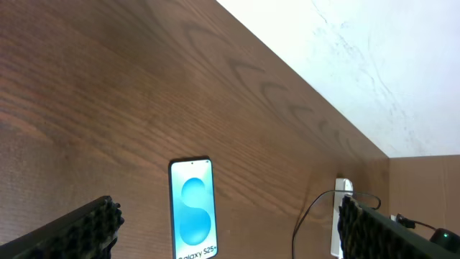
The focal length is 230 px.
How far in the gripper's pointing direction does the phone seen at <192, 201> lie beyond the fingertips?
around 8.0in
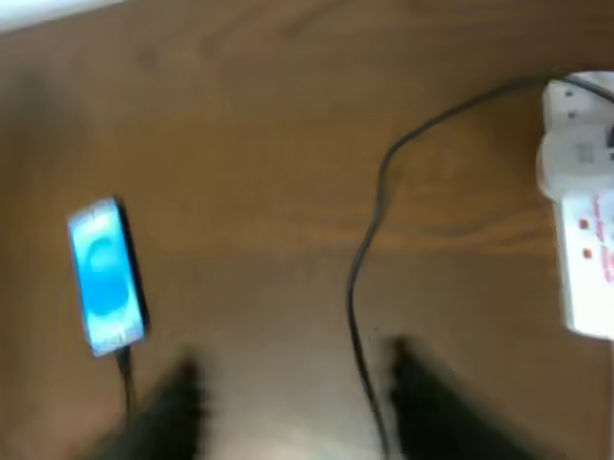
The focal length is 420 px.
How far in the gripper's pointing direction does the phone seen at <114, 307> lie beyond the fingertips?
around 11.9in
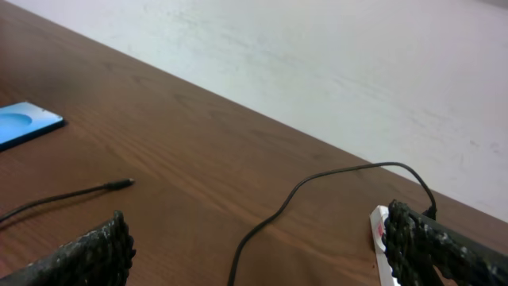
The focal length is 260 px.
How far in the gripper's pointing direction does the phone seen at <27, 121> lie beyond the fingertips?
around 9.8in
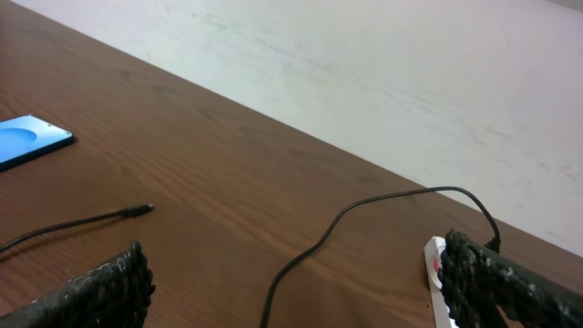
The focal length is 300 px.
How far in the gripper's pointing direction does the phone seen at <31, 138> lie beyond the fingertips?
around 9.8in
